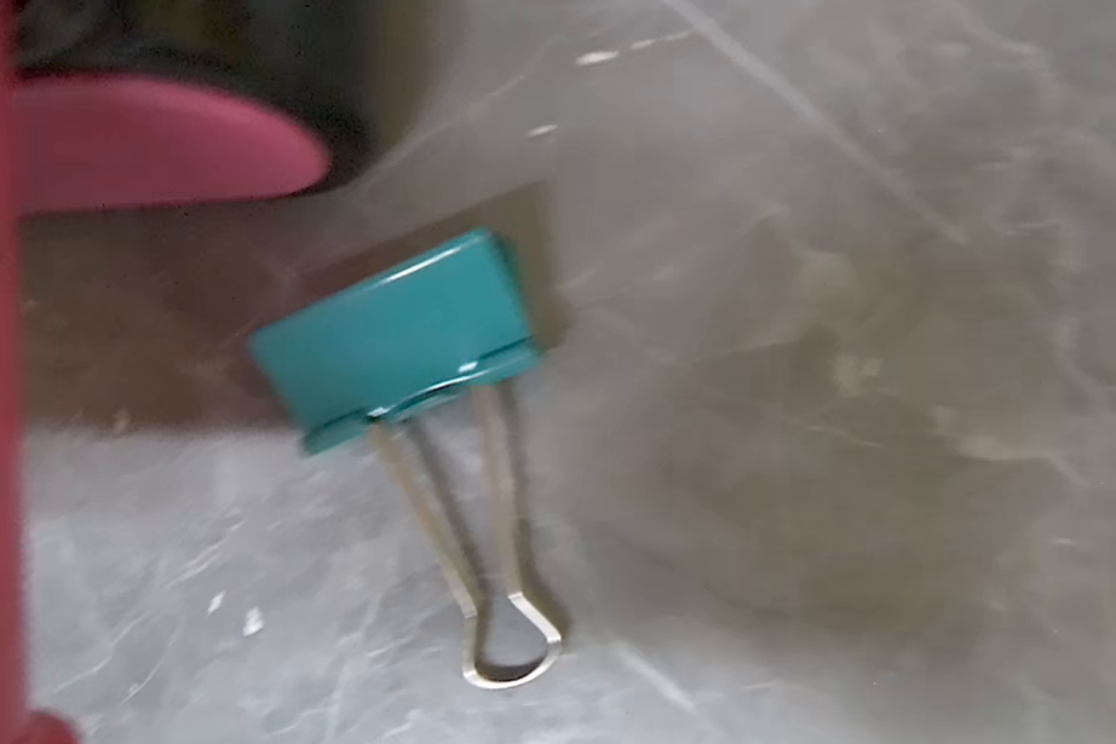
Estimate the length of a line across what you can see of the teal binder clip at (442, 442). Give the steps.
Real size ≈ 7.9 cm
Endpoints: (368, 280), (547, 668)
Size in the image = √((547 − 368)² + (668 − 280)²) = 427 px
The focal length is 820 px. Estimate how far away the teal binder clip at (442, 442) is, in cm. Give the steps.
Distance from the camera = focal length × real size ÷ size in the image = 820 × 7.9 ÷ 427 = 15.2 cm
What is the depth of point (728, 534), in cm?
15.8
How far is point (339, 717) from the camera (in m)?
0.171
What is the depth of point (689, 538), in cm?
16.0
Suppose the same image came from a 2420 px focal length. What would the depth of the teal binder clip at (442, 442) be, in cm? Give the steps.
Distance from the camera = focal length × real size ÷ size in the image = 2420 × 7.9 ÷ 427 = 44.8 cm
